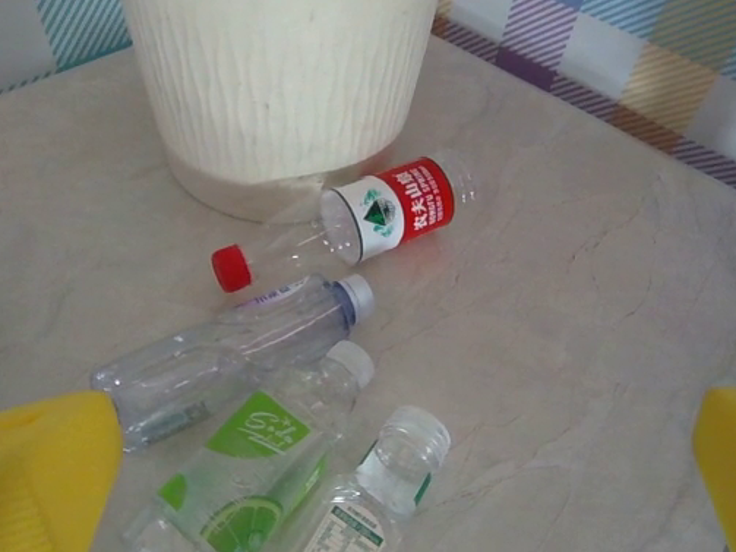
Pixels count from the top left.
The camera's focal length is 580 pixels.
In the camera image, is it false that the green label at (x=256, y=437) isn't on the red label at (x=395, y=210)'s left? yes
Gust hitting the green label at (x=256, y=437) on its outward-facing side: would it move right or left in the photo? right
